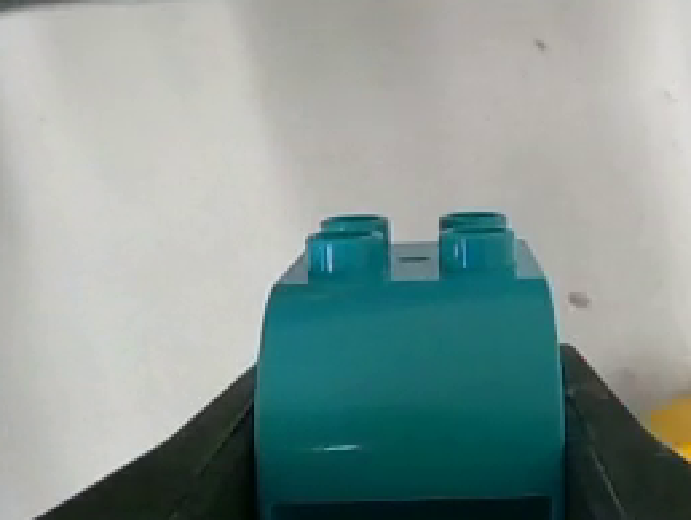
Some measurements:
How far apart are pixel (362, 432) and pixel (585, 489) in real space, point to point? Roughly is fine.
about 25 millimeters
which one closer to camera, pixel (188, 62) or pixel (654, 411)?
pixel (654, 411)
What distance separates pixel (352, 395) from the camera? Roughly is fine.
about 109 millimeters
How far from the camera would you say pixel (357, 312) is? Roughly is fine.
about 114 millimeters
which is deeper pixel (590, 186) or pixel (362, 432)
pixel (590, 186)
